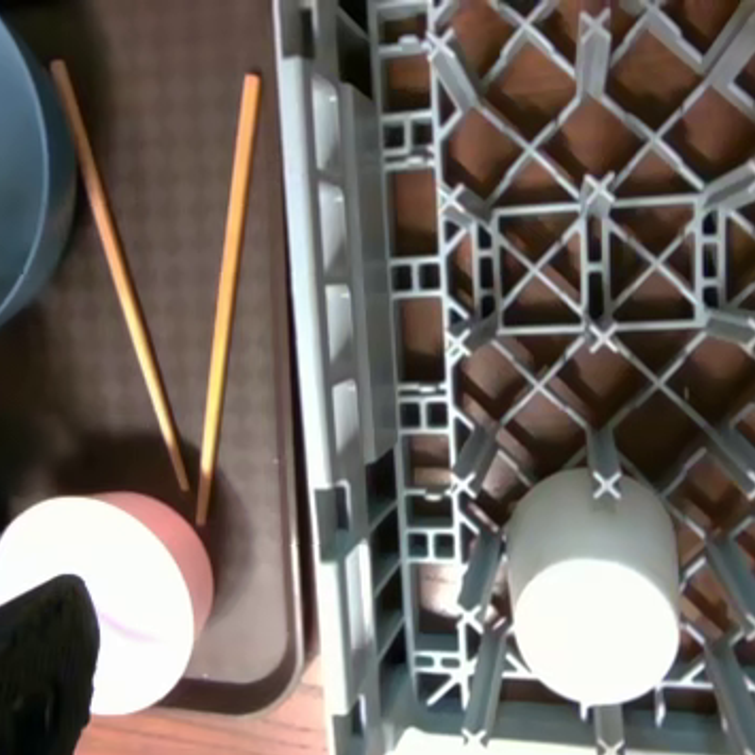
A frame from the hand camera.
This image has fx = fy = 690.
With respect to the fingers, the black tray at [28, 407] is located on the left.
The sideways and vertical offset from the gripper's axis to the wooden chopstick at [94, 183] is one hundred eighty-one millimetres left and thirteen millimetres up.
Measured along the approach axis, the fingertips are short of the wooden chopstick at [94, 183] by three hundred nine millimetres.
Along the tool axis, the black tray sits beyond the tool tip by two hundred eighty-nine millimetres.
